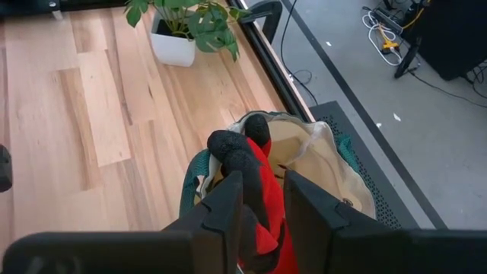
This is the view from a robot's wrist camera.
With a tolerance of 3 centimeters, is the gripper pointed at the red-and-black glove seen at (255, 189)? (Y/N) N
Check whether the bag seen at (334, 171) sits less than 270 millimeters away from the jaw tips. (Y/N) Y
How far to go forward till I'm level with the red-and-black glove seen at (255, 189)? About 6.1 centimeters, forward only.
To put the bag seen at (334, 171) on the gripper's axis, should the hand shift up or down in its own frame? Move the gripper down.
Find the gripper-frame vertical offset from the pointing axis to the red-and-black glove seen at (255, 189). Shift 4.4 centimeters down.
